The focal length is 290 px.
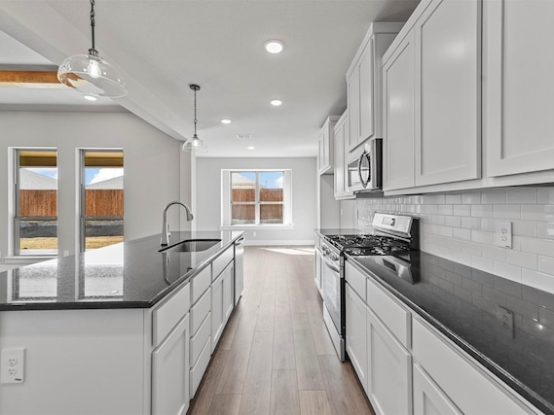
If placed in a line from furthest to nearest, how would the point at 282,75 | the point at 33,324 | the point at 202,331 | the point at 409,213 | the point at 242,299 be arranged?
the point at 242,299
the point at 282,75
the point at 409,213
the point at 202,331
the point at 33,324

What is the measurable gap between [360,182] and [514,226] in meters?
1.22

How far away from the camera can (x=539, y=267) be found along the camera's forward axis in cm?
114

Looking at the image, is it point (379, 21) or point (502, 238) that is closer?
point (502, 238)

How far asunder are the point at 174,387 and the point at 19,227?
17.4 feet

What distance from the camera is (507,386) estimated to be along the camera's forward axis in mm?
636

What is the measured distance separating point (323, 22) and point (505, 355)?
224 centimetres

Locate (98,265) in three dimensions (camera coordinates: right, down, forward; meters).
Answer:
(-1.05, 0.35, 1.71)

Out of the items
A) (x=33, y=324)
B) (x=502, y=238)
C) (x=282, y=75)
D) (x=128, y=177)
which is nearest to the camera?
(x=33, y=324)

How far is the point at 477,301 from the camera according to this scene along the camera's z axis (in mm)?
1050

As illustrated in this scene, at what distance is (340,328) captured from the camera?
88.1 inches

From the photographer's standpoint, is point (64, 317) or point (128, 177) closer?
point (64, 317)

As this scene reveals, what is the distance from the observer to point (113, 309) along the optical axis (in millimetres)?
1106

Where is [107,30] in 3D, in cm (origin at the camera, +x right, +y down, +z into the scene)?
(-133, -139, 227)

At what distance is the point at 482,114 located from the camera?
3.51 feet

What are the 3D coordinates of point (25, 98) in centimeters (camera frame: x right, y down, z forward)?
(-389, -169, 451)

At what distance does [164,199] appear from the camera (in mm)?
5087

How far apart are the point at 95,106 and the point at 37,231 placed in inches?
93.9

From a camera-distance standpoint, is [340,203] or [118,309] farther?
[340,203]

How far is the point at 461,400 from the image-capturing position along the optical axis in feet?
2.62

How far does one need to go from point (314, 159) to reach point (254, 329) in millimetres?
6036

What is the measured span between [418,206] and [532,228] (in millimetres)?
1032

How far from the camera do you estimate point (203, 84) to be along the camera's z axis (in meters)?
3.24
